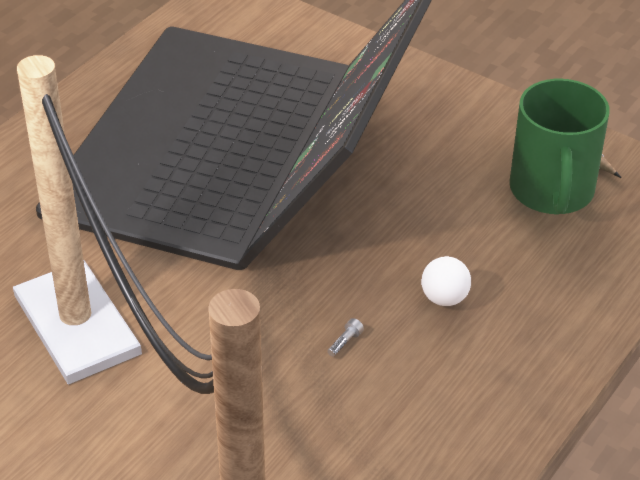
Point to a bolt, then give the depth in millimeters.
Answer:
[350,332], 1240 millimeters

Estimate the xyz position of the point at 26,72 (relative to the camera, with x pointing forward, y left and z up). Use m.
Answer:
(1.061, 0.212, 0.121)

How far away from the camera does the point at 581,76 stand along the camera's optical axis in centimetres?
256.5

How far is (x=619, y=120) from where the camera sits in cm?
247.9

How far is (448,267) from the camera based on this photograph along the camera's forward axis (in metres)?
1.252

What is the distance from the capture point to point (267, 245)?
1.331 meters

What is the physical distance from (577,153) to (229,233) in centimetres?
32.1

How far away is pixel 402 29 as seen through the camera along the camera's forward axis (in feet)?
4.262

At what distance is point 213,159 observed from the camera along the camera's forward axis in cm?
139.7

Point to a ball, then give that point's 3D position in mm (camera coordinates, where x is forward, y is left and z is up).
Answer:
(446, 281), at (1248, -108, -35)

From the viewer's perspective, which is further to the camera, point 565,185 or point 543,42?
point 543,42

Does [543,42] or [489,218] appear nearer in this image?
[489,218]

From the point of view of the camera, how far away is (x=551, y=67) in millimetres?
2584

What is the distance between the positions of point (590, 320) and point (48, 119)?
49.9 cm

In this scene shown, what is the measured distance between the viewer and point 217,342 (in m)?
0.859

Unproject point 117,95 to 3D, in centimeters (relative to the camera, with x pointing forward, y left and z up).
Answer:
(146.8, 20.3, 14.5)

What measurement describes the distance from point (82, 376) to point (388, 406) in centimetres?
25.4

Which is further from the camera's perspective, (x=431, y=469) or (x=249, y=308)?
(x=431, y=469)

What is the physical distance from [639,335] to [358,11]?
154.5 centimetres
